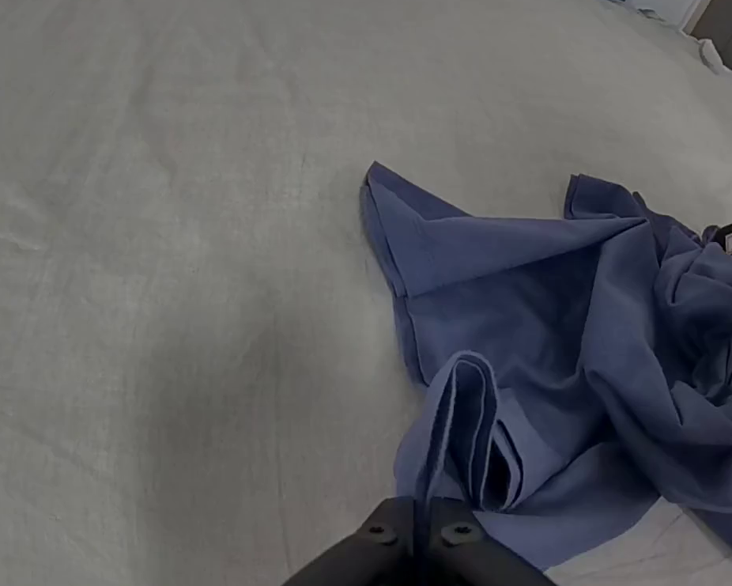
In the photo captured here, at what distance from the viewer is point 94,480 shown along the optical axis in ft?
0.543

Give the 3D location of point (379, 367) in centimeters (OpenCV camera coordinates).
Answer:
(0.7, 3.7, 22.1)

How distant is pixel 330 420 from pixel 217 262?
10.4cm

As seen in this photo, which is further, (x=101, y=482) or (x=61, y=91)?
(x=61, y=91)

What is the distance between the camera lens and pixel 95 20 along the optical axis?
356 millimetres

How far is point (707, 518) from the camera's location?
190mm

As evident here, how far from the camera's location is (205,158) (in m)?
0.274

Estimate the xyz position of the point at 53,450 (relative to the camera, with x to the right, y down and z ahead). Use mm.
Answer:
(-146, 69, 167)

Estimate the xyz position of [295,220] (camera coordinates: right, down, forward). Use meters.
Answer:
(-0.042, -0.043, 0.261)

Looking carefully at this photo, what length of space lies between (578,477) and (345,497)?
4.45 inches

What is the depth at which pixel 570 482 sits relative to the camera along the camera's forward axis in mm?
189

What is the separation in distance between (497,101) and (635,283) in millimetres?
231

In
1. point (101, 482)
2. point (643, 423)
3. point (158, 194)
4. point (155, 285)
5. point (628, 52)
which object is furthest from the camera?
point (628, 52)

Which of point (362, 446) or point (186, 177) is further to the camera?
point (186, 177)

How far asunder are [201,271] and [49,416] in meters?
0.108

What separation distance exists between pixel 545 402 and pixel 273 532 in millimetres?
145

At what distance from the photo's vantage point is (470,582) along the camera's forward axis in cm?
6.9

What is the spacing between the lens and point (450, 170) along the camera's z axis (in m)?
0.309

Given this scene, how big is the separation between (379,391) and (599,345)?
113mm

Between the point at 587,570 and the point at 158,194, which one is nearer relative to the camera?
the point at 587,570

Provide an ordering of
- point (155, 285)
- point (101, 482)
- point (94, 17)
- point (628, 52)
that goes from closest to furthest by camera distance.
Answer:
1. point (101, 482)
2. point (155, 285)
3. point (94, 17)
4. point (628, 52)

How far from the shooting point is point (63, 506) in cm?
15.6

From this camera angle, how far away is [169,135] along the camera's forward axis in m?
0.280
